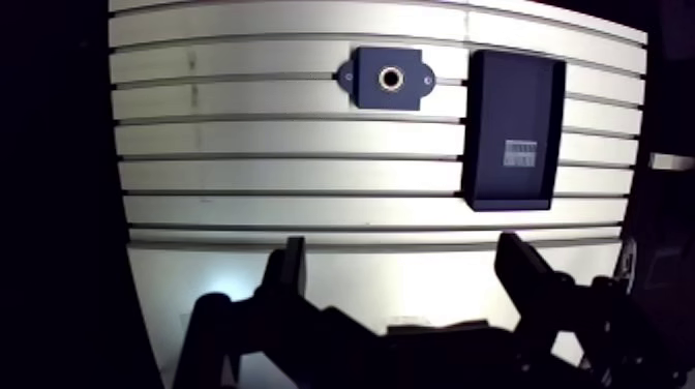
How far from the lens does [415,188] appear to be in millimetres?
518

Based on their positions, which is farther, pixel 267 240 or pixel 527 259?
pixel 267 240

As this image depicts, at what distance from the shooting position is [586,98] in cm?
48.4

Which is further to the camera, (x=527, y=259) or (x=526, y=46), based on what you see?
(x=526, y=46)

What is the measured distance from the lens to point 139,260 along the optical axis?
0.531 meters

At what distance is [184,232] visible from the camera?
0.531 meters

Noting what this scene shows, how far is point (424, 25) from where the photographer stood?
449mm

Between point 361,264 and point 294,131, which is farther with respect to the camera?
point 361,264

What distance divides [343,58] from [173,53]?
0.217 meters

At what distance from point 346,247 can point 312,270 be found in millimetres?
57

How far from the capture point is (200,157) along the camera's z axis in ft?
1.645

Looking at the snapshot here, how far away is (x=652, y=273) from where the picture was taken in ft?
5.626

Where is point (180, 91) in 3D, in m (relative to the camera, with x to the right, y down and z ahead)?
(-0.194, -0.137, 0.468)

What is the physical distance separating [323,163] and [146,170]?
0.242m

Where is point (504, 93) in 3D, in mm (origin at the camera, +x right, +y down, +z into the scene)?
(224, -137, 472)

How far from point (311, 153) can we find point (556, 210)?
1.232ft

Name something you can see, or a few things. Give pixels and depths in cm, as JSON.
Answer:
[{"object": "housing", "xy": [389, 77], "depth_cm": 45.4}, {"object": "dark tray", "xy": [513, 102], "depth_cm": 47.6}, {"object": "pale label", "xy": [522, 155], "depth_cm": 49.9}, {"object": "bench", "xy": [290, 171], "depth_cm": 50.6}]

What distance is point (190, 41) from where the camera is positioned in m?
0.454
